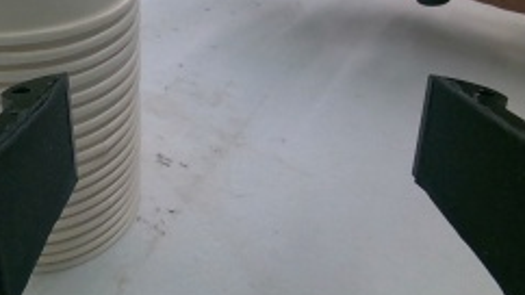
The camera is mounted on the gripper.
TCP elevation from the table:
3.2 inches
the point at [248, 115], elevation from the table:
0.0 inches
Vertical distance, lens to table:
6.0 inches
